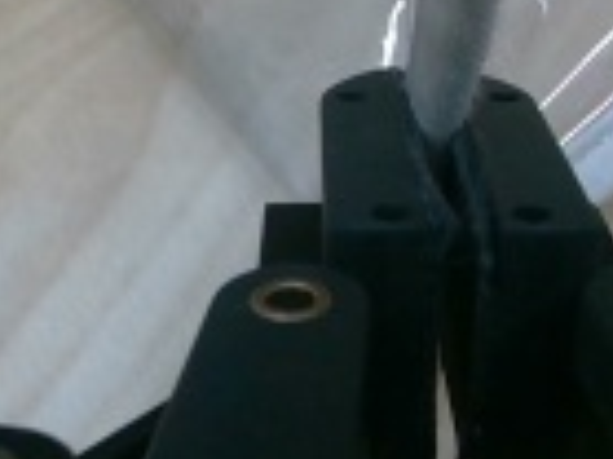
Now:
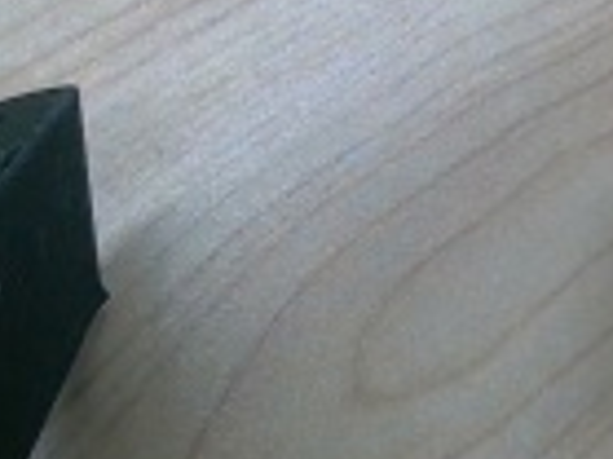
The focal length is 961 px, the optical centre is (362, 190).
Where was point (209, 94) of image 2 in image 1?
out of view
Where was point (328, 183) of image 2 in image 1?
out of view
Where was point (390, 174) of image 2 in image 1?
out of view
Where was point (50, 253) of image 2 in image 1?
on the gripper
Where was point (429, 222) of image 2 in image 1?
out of view
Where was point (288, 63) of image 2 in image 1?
out of view
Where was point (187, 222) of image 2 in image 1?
out of view
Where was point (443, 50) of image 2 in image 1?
out of view
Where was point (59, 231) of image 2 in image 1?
on the gripper
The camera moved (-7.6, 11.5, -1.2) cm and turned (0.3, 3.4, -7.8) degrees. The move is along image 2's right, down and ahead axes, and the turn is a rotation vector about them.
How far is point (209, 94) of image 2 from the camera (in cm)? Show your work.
In image 1: out of view, so can't triangulate
Depth ≈ 11.4 cm
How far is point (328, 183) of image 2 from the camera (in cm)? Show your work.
In image 1: out of view, so can't triangulate
Depth ≈ 10.9 cm
